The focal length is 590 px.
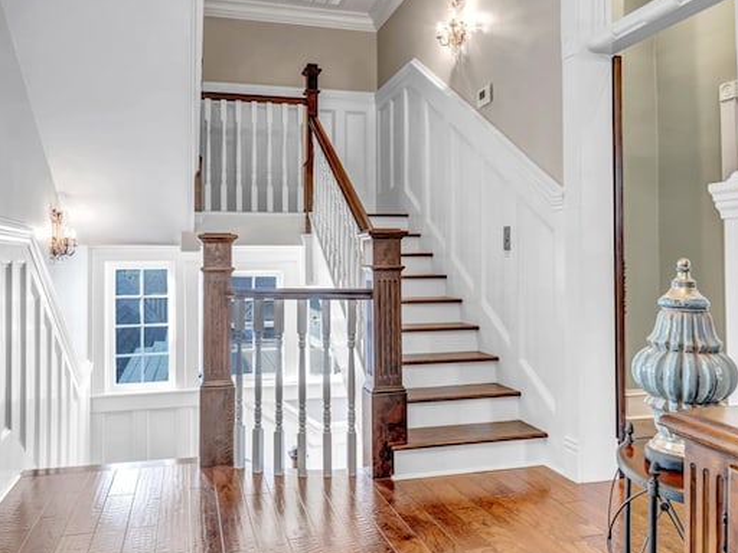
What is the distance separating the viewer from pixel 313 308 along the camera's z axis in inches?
191

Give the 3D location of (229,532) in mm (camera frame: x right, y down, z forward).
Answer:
(-507, 932, 2153)

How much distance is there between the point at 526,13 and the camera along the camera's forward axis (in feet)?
10.6

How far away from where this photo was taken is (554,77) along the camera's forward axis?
2968 millimetres

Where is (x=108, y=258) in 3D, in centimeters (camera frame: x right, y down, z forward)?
(-203, -14, 453)

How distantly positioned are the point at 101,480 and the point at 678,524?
2.27 metres

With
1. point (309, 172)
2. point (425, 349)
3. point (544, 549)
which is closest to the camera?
point (544, 549)

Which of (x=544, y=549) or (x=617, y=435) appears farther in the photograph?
(x=617, y=435)

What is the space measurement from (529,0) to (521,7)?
3.5 inches

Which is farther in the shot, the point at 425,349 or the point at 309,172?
the point at 309,172

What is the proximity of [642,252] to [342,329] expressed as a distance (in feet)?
6.82

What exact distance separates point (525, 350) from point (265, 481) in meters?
1.50

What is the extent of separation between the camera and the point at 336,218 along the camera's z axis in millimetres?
3944

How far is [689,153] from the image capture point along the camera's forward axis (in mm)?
3951

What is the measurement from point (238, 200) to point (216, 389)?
245 centimetres

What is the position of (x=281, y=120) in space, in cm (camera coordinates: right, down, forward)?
(-77, -138, 518)

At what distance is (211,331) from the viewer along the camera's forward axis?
2.74 m

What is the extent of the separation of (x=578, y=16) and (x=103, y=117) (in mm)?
2734

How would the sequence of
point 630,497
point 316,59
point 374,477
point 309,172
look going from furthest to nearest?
1. point 316,59
2. point 309,172
3. point 374,477
4. point 630,497

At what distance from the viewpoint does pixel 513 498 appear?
255 cm

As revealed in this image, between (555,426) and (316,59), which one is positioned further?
(316,59)

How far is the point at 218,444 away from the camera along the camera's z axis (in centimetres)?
277

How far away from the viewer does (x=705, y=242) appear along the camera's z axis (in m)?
3.87
